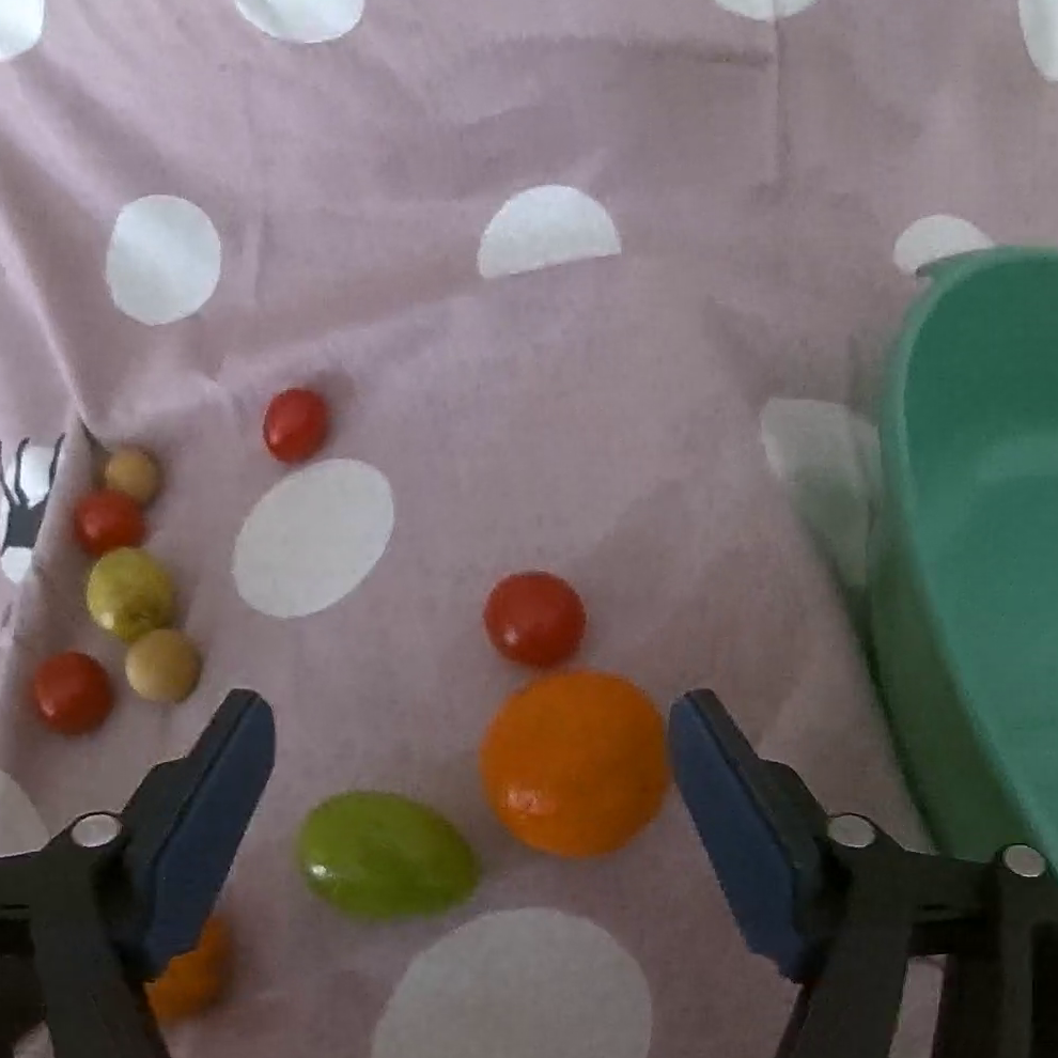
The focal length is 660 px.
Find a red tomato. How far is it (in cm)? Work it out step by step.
Pixel: (531, 613)
Endpoints: (484, 619), (585, 619)
Span in the image = 585 - 484 = 101 px
True span ≈ 2.8 cm
Depth = focal length · true span / span in the image = 660 · 2.8 / 101 = 18.3 cm
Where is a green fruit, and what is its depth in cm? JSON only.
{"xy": [377, 855], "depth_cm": 14.2}
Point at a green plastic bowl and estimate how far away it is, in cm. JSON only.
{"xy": [1037, 493], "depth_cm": 16.4}
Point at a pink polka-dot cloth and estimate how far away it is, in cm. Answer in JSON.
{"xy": [568, 131], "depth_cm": 26.2}
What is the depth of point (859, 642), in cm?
13.6
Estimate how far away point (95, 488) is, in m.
0.270
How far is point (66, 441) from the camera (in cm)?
27.6
